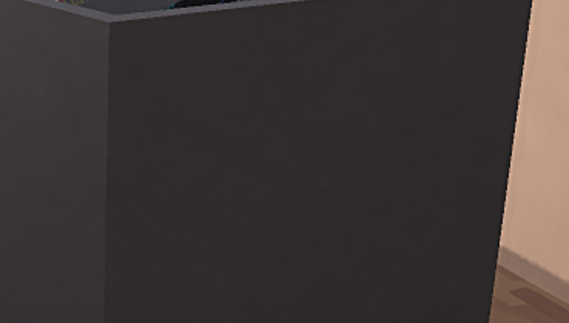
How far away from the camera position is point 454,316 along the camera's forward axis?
54.4cm

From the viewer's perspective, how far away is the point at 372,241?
474 millimetres

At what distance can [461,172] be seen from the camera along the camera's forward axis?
0.514 meters

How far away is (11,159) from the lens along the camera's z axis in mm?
391

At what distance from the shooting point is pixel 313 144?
0.426m

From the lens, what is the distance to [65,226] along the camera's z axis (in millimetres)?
372

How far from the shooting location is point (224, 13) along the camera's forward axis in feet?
1.214
